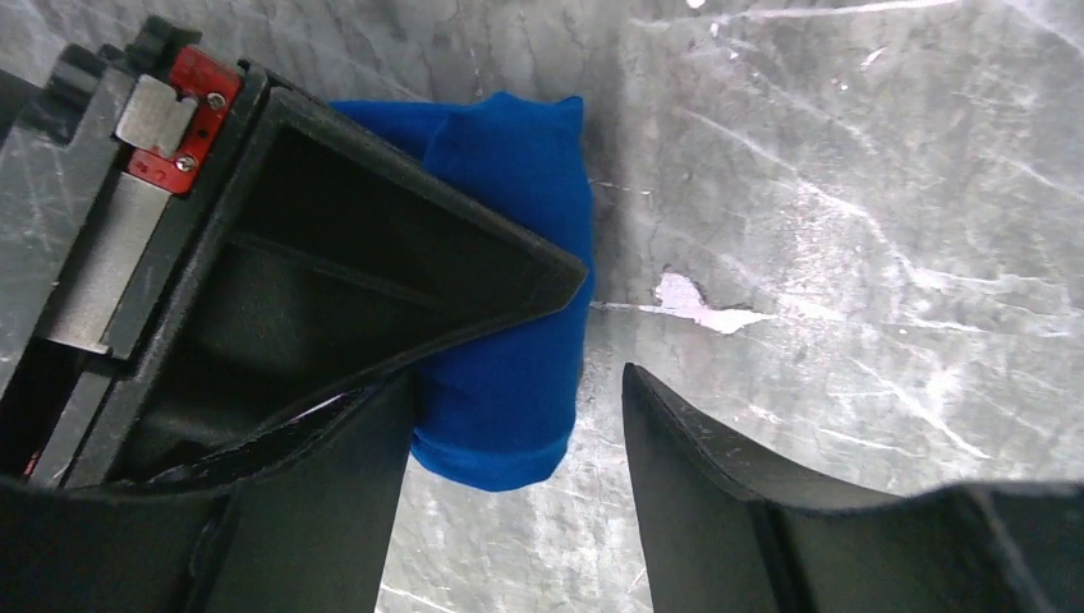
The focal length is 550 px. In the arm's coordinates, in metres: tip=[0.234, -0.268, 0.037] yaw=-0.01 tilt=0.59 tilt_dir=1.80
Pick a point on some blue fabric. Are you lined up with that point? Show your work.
Blue fabric: at (499, 146)
Going straight down, the gripper lands at: (518, 374)
Gap right in the picture ≈ -0.004 m
Gap up in the picture ≈ 0.059 m
Picture right, in the arm's axes = (cos(yaw), sin(yaw)) = (cos(-0.01), sin(-0.01)) = (1.000, -0.010)
Picture up, in the arm's axes = (-sin(yaw), cos(yaw)) = (0.010, 1.000)
Move = gap right × picture right + gap up × picture up = -0.004 × (1.000, -0.010) + 0.059 × (0.010, 1.000) = (-0.003, 0.059) m
Target = tip + move = (0.234, -0.268) + (-0.003, 0.059) = (0.231, -0.209) m
Distance to move = √((-0.003)² + 0.059²) = 0.059 m
Lined up (within 0.02 m)? 0.059 ≥ 0.02, so no
